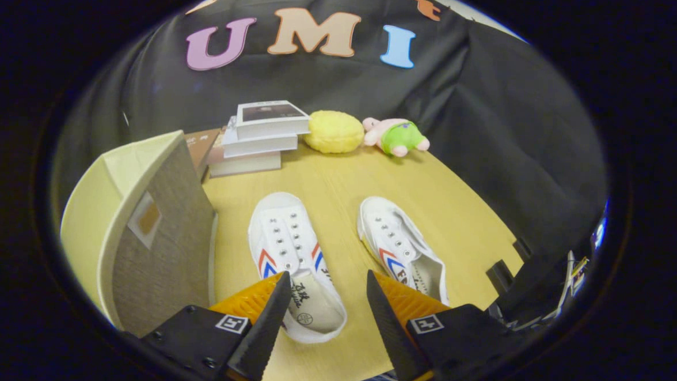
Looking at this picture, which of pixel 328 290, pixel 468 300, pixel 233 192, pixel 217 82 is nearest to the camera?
pixel 328 290

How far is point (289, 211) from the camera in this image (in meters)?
0.26

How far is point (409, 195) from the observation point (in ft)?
1.31

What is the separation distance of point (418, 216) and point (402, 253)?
0.16 m

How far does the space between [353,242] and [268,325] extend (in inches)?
8.88

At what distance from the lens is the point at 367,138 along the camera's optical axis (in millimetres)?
525

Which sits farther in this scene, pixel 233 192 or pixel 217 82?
pixel 217 82

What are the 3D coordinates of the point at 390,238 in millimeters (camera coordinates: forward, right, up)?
(241, 71, -74)

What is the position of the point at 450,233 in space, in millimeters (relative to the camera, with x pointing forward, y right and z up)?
(323, 226, -96)

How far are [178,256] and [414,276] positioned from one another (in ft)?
0.90

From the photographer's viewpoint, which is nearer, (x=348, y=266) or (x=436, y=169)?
(x=348, y=266)

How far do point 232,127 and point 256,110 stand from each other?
8.1cm

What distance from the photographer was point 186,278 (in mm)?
125

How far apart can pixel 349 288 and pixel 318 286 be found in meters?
0.07

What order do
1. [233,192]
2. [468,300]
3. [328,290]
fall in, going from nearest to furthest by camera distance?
1. [328,290]
2. [468,300]
3. [233,192]

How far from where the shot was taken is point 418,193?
0.41 m

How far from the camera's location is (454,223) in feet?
1.14

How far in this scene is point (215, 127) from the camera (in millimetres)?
626

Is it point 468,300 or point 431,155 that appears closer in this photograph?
point 468,300

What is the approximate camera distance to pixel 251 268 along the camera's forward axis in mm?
224

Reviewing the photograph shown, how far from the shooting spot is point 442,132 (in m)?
0.89

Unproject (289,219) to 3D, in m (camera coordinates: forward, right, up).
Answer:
(0.243, -0.065, -0.044)

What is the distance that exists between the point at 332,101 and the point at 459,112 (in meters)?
0.65
